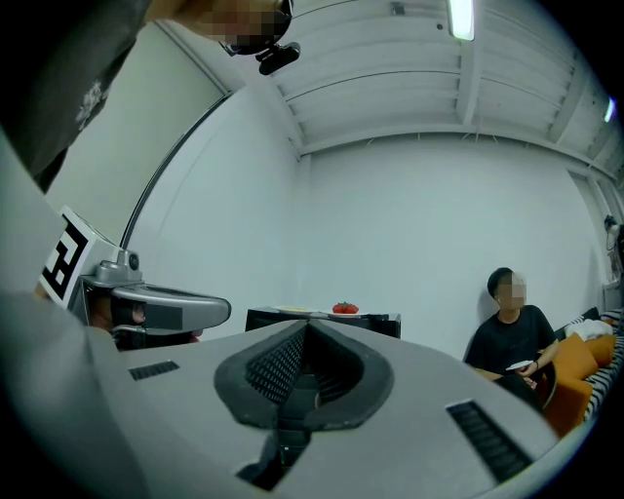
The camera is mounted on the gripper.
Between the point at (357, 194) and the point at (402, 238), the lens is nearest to the point at (402, 238).
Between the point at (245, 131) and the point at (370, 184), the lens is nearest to the point at (245, 131).
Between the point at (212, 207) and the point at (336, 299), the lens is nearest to the point at (212, 207).
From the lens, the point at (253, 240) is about 92.7 cm away.
